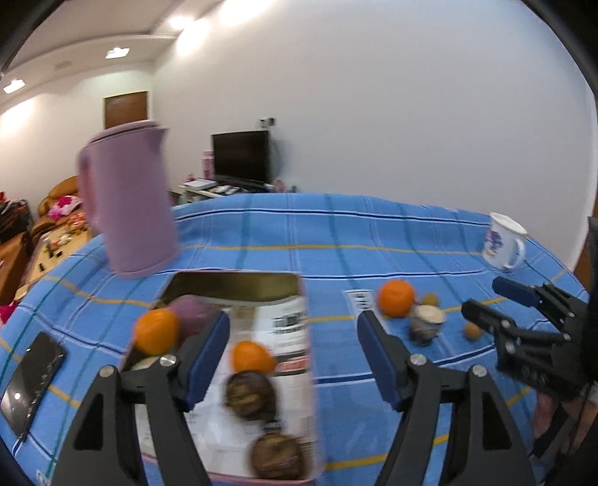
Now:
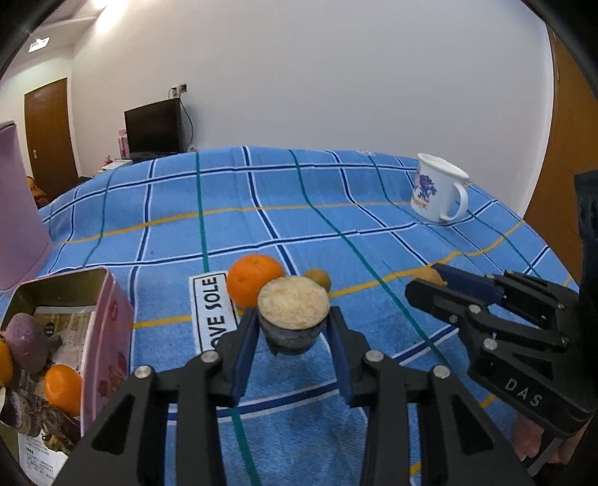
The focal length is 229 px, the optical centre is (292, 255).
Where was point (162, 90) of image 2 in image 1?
[248, 120]
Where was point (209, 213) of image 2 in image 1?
[343, 246]
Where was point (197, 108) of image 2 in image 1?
[284, 143]
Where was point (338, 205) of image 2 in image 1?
[432, 252]
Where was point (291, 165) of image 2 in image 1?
[399, 216]
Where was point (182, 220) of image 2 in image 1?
[323, 248]
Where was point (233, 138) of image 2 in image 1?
[317, 176]
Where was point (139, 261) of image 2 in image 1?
hidden
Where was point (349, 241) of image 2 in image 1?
[443, 279]
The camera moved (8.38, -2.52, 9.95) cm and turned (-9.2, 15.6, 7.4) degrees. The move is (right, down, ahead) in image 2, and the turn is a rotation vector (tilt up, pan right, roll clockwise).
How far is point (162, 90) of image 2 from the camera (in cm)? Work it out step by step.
Match in image 1: (248, 120)
Lens distortion: too large to triangulate
Depth ≈ 128.0 cm
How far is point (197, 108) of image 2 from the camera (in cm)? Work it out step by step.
Match in image 1: (284, 143)
Lens distortion: too large to triangulate
Depth ≈ 131.4 cm
